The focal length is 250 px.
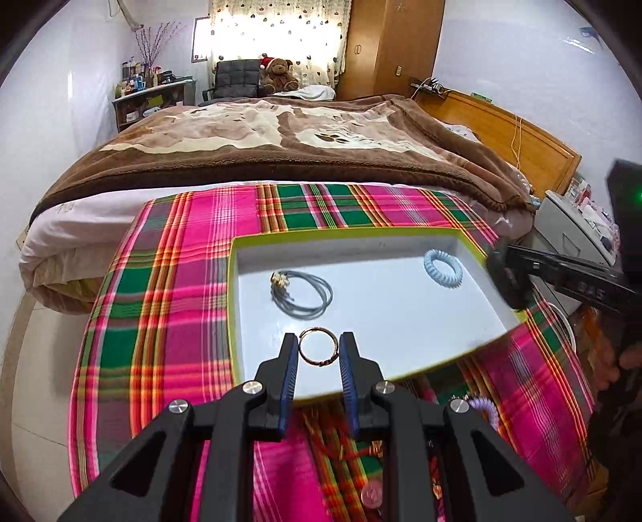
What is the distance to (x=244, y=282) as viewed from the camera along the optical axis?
22.2 cm

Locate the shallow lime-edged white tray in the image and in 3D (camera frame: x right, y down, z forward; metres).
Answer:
[401, 237], at (0.096, -0.044, 0.268)

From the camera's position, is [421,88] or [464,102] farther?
[421,88]

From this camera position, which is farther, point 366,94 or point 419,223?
point 366,94

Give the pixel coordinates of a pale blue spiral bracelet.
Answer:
(442, 268)

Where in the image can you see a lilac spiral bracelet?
(484,406)

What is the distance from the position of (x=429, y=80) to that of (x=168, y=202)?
208.7cm

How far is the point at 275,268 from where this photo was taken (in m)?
0.238

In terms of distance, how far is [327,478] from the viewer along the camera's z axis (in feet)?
0.393

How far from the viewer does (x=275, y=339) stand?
0.610ft

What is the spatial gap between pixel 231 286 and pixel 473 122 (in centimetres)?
177.5

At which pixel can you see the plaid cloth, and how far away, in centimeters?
(180,301), 19.8 centimeters

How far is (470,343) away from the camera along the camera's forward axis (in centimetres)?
20.0

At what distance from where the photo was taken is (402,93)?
1515 millimetres

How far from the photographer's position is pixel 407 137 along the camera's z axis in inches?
40.82

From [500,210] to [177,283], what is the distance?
873 millimetres

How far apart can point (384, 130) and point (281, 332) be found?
4.104ft

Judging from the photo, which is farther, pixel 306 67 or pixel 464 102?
pixel 306 67

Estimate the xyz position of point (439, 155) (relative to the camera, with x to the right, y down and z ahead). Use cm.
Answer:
(55.1, -54.4, 91.2)

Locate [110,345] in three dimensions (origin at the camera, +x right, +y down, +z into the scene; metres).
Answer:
(-0.178, 0.059, 0.151)

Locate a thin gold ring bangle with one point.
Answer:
(318,347)

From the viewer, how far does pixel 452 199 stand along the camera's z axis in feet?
1.353

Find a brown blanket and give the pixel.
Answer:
[280, 133]
